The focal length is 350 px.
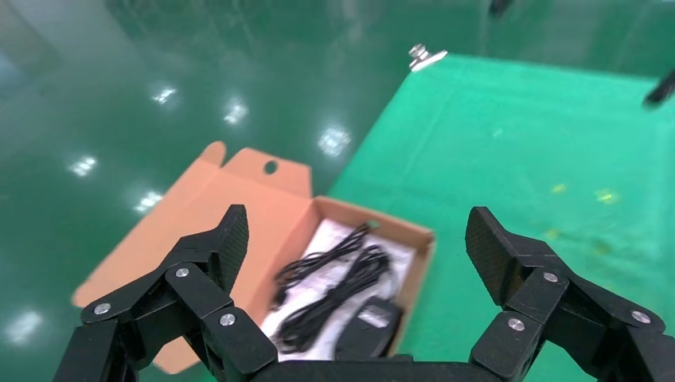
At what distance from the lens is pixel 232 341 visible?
81mm

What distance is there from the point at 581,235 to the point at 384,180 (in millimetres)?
264

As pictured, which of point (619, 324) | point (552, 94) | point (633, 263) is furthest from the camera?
point (552, 94)

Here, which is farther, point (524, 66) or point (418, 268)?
point (524, 66)

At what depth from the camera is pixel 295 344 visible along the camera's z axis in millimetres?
405

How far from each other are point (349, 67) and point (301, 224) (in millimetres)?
398

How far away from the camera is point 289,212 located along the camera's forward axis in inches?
19.05

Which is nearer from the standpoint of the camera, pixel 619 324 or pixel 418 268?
pixel 619 324

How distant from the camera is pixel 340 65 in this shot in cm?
72.7

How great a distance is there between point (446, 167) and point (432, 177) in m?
0.03

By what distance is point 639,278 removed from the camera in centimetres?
38.2

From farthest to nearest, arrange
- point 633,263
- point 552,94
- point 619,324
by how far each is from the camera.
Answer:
point 552,94
point 633,263
point 619,324

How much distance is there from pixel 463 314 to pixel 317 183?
11.15 inches

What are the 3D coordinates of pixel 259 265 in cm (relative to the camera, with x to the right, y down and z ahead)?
(-10.0, 8.9, 43.9)

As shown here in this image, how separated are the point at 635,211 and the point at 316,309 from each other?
1.363 feet

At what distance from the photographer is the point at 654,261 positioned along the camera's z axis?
1.281ft

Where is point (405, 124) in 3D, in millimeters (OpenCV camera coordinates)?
(115, -121, 592)

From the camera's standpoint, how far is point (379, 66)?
70.2 cm

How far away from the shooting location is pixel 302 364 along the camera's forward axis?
0.07m

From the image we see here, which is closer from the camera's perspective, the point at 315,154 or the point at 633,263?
the point at 633,263

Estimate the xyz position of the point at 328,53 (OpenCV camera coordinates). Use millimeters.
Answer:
(-22, -313, 763)

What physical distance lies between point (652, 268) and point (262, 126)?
1.988 ft

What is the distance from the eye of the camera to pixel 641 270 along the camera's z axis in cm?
38.7
